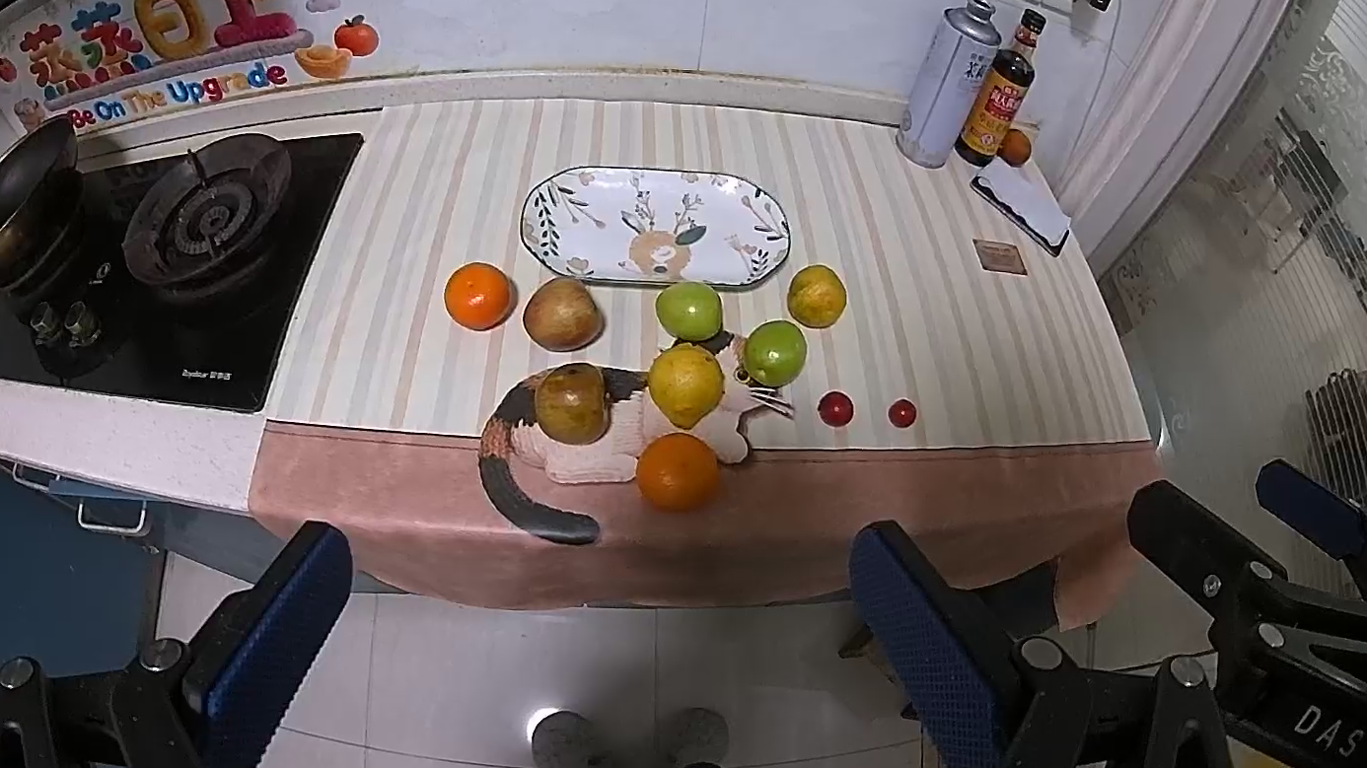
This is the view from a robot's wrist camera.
Estimate, in the real 3D scene, the distance from the oval floral plate at (592, 222) to the can at (965, 44). Answer in a sentence. A string stretched from the oval floral plate at (592, 222) to the can at (965, 44) would measure 490 millimeters.
What would the oval floral plate at (592, 222) measure tip to tip? Answer in a sentence. Measured along its longest side, the oval floral plate at (592, 222) is about 278 millimeters.
Judging by the image, how wide do you think the orange at (680, 471) is? Answer in a sentence. A gripper closing on the orange at (680, 471) needs an opening of about 65 millimeters.
Which object, the oval floral plate at (592, 222) or the orange at (680, 471), has more distance to the camera? Answer in a sentence. In terms of distance to the camera, between the oval floral plate at (592, 222) and the orange at (680, 471) the larger belongs to the oval floral plate.
